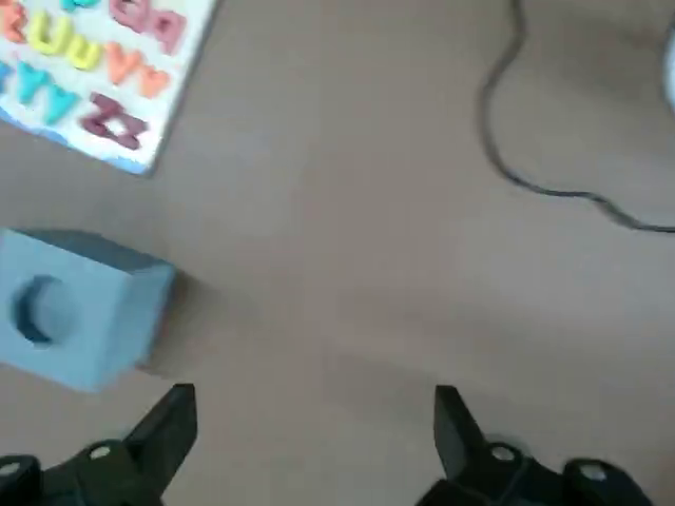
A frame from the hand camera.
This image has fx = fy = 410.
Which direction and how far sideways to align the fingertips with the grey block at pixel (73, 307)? 0.181m to the left
